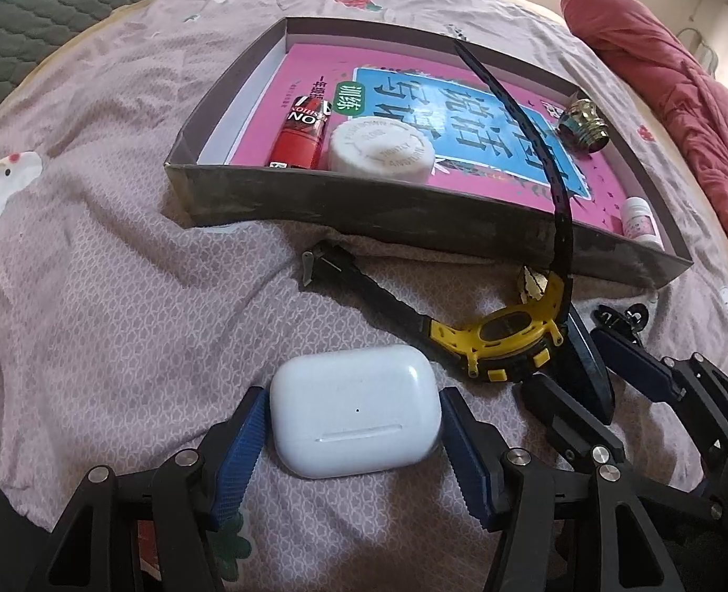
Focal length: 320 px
From the camera, the spot at pixel (341, 31) is more distant than the spot at pixel (436, 302) by eight centimetres.
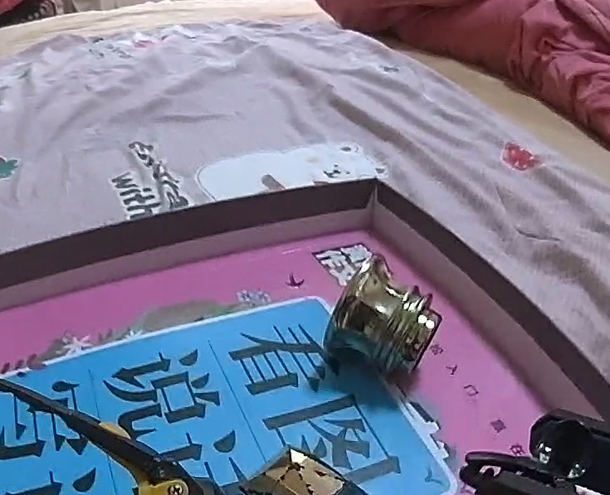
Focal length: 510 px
From the camera, the spot at pixel (469, 163) is more distant than the spot at pixel (9, 457) by twenty-six centimetres.
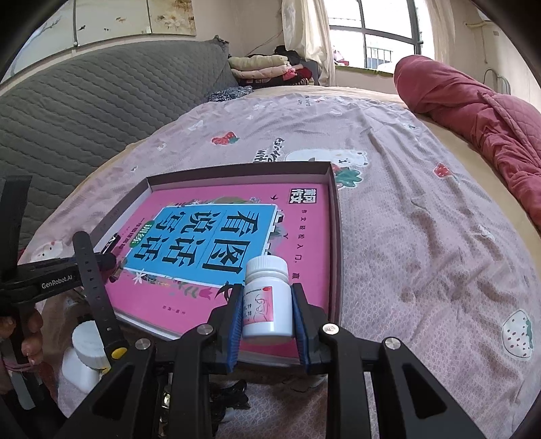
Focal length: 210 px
From the camera, the spot at pixel (319, 73) is more distant than the spot at pixel (115, 280) by one hundred sixty-seven centimetres.
